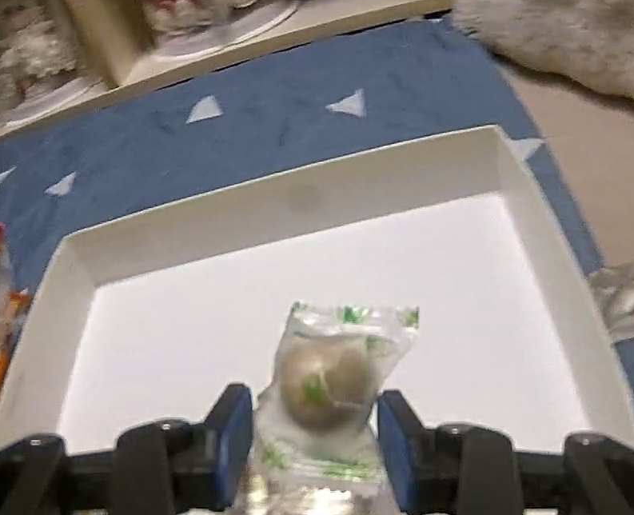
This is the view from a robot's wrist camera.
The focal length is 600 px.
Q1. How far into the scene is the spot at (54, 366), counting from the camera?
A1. 36.6 cm

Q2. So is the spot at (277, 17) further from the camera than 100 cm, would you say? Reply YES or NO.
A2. NO

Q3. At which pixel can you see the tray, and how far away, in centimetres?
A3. (302, 195), 39.7 cm

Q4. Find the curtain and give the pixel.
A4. Not in frame

